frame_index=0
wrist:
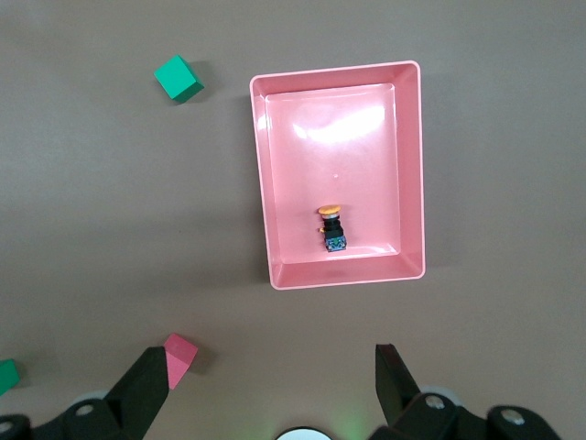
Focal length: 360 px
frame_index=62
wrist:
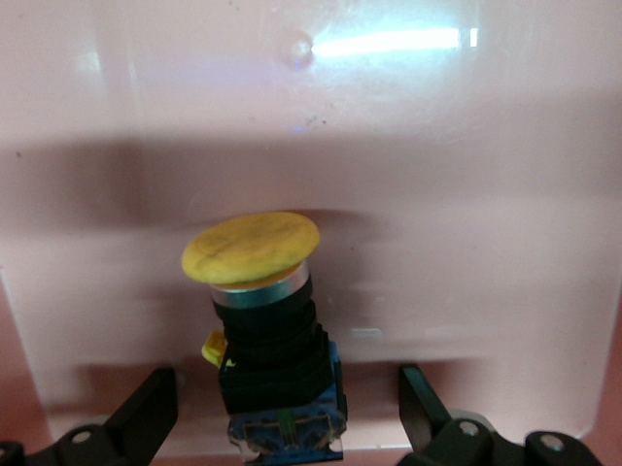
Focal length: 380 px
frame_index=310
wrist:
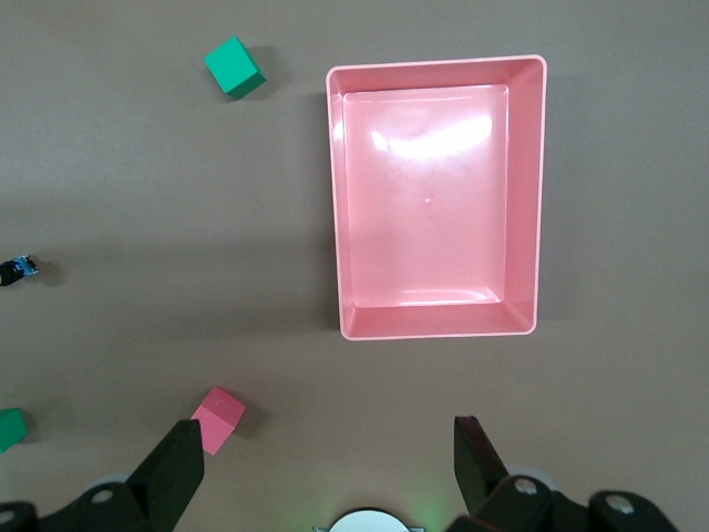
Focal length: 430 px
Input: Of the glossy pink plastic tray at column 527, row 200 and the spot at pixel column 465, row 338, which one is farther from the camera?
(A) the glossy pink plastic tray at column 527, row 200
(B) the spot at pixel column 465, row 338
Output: (B)
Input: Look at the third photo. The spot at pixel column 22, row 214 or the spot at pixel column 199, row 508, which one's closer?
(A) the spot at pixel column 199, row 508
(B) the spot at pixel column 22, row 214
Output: (B)
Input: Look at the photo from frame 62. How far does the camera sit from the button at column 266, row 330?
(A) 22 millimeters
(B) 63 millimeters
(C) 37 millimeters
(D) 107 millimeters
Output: (D)
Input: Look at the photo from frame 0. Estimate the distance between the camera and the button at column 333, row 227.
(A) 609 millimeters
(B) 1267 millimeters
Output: (A)
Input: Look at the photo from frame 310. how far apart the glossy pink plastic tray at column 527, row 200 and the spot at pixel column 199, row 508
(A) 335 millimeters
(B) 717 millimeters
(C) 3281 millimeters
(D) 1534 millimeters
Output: (B)
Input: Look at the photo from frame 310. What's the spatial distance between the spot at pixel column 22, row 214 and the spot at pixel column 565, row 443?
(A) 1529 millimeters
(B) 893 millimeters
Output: (B)
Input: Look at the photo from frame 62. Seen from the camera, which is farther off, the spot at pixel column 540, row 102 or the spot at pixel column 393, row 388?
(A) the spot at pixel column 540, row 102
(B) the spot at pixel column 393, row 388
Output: (B)
